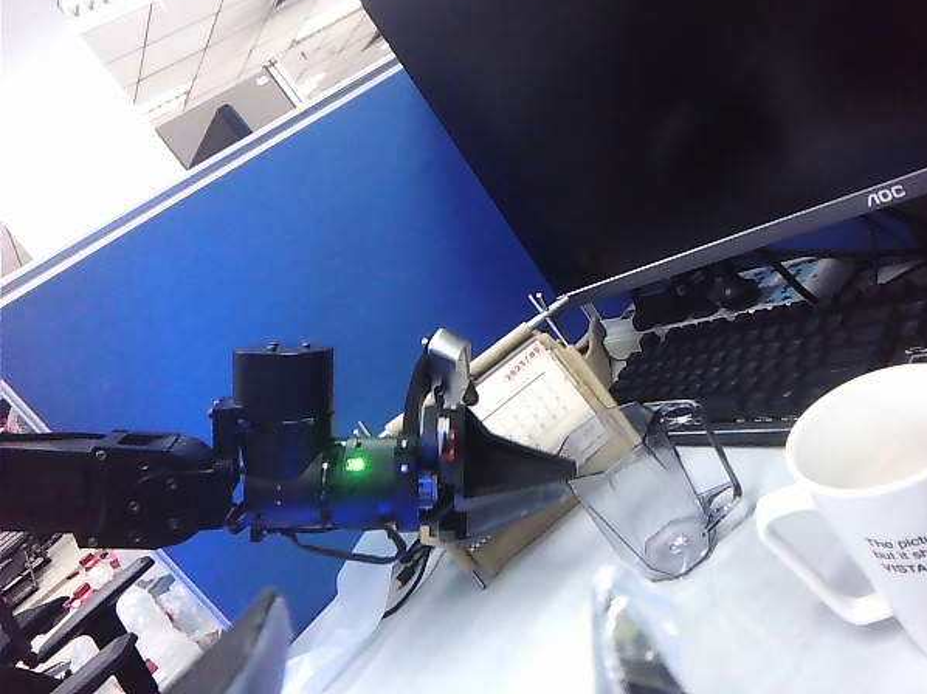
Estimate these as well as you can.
Sliding the handle @ (862, 609) over to the cup @ (890, 453) would move it in the image in this vertical direction: up.
To avoid the handle @ (862, 609), the gripper should sidestep left.
To line up with the cup @ (890, 453), the gripper should sidestep right.
